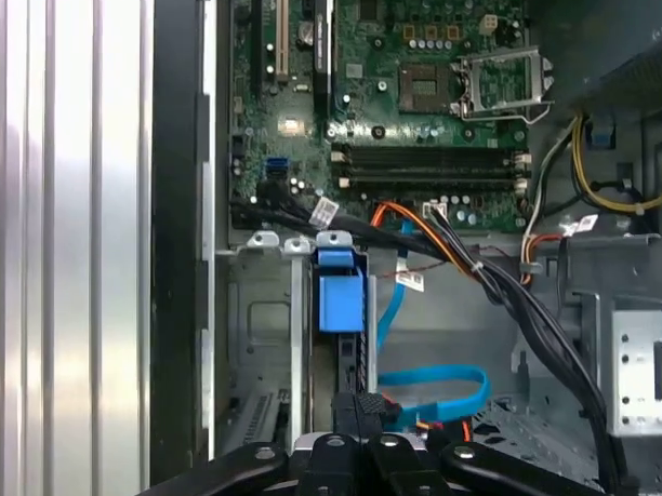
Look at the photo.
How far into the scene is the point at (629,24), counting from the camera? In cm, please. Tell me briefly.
The z-distance from the camera to the point at (629,24) is 25.3 cm.
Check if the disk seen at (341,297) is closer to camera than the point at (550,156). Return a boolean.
true
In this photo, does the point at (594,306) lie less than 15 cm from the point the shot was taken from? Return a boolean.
false
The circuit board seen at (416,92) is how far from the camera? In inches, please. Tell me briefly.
The camera sees the circuit board seen at (416,92) at a depth of 14.0 in.
